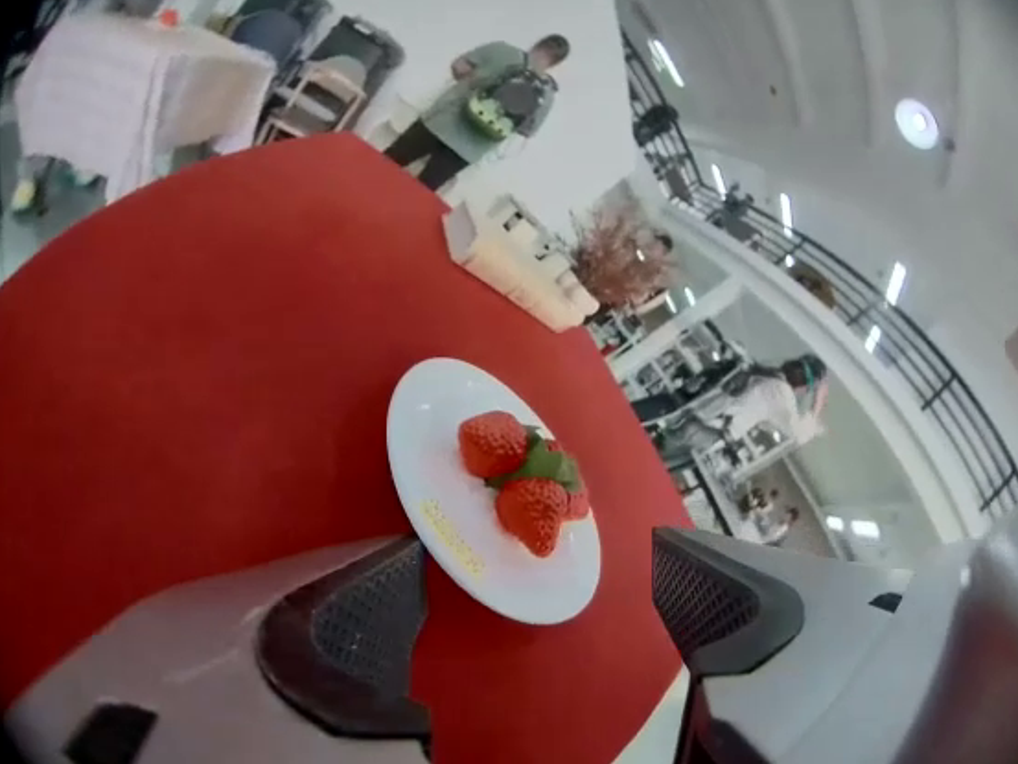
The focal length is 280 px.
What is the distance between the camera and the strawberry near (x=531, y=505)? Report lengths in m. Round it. 0.12 m.
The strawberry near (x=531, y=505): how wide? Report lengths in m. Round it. 0.03 m.
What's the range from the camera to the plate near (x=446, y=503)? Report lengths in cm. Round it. 11 cm.
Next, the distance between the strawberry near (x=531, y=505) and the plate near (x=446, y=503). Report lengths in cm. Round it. 4 cm.
